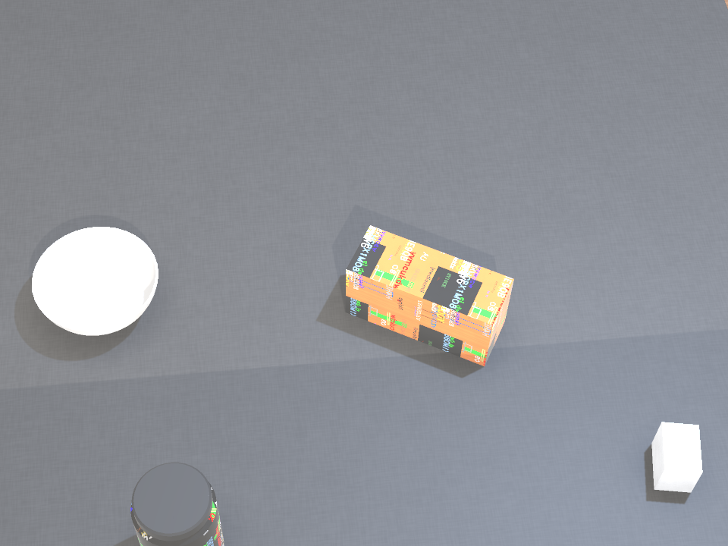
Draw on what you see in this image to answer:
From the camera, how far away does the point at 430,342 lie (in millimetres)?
1396

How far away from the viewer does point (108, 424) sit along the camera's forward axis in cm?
134.0

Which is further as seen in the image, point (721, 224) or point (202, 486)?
point (721, 224)

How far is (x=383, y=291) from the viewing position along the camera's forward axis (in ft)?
4.44

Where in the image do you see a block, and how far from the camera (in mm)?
(676, 457), 1277 mm

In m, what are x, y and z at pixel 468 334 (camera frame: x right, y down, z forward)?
(0.110, 0.065, 1.350)

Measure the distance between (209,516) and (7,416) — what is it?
302 mm

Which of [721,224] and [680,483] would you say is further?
[721,224]

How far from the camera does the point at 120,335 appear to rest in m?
1.40

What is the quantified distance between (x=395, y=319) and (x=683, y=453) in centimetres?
33.3

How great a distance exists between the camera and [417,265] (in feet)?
4.44

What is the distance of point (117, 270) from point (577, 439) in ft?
1.77

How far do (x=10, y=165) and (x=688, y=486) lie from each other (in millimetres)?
860

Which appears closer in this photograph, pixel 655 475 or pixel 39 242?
pixel 655 475

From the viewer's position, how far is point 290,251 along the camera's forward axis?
146.8cm

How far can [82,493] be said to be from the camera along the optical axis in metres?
1.30

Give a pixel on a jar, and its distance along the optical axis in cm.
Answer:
(176, 508), 115.2 cm

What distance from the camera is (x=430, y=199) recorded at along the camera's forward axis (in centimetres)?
151.3

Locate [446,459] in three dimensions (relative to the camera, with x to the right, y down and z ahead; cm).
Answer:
(8.5, 19.4, 132.7)
